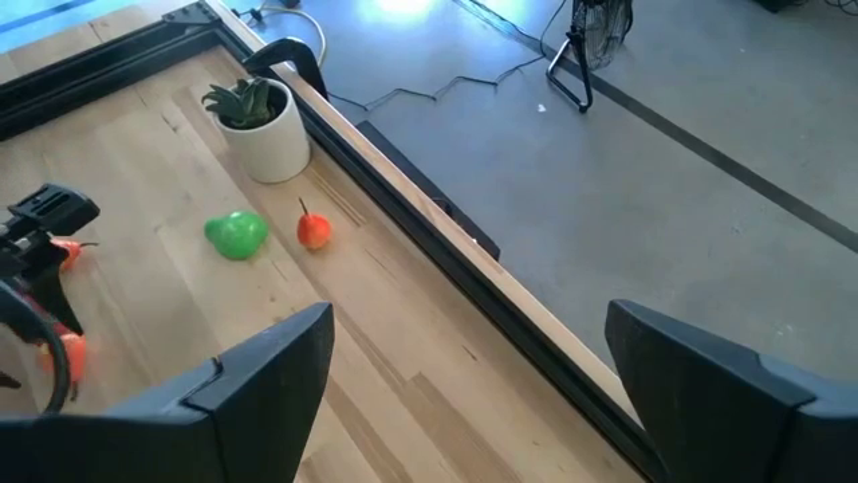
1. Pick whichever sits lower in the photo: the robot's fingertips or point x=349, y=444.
point x=349, y=444
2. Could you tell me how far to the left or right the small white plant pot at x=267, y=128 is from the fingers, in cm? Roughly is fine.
left 17 centimeters
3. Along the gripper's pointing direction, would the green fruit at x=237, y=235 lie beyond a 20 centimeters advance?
yes
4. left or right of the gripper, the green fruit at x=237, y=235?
left
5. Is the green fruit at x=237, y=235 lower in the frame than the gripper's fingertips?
no
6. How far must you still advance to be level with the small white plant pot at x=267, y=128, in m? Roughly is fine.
0.31 meters
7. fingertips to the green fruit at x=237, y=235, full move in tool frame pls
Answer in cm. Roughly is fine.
left 19 centimeters, down 8 centimeters and forward 28 centimeters
